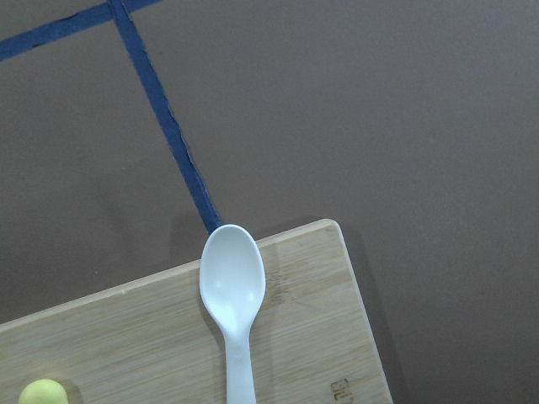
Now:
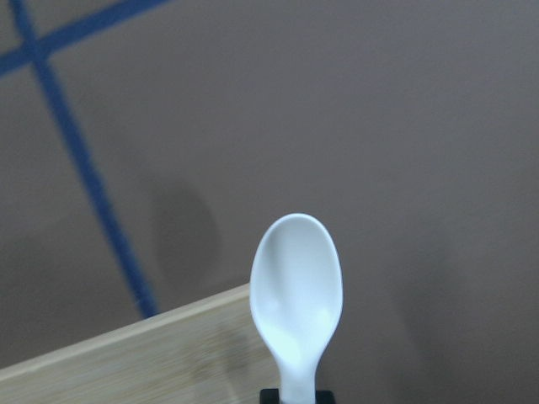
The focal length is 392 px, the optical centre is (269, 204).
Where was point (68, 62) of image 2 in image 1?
[148, 18]
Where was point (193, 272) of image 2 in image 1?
[263, 211]
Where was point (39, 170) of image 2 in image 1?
[121, 117]
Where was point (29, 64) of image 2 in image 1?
[112, 19]
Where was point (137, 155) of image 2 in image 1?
[212, 104]
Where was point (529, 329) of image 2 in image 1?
out of view
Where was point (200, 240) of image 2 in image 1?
[269, 181]
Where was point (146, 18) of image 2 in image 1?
out of view
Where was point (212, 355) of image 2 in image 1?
[288, 281]
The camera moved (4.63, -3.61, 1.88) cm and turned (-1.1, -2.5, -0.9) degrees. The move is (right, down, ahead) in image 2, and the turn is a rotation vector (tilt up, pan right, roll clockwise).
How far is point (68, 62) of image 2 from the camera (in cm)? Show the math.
Match in image 1: (148, 18)
Lens distortion: small
With the camera's turn undone = (148, 18) rotated by (1.1, 2.5, 0.9) degrees = (168, 9)
Parallax in x = 168 - 68 = 100 px
Pixels from centre = 168 - 269 = -101 px
Depth = (focal length · move right - pixels from centre · move ahead) / parallax = (392 · 4.63 - (-101) · 1.88) / 100 = (1814.96 - (-189.88)) / 100 = 2004.84 / 100 = 20.0 cm
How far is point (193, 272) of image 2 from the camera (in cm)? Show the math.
Match in image 1: (263, 211)
Lens distortion: small
With the camera's turn undone = (263, 211) rotated by (1.1, 2.5, 0.9) degrees = (280, 204)
Parallax in x = 280 - 193 = 87 px
Pixels from centre = 280 - 269 = 11 px
Depth = (focal length · move right - pixels from centre · move ahead) / parallax = (392 · 4.63 - 11 · 1.88) / 87 = (1814.96 - 20.68) / 87 = 1794.28 / 87 = 20.6 cm
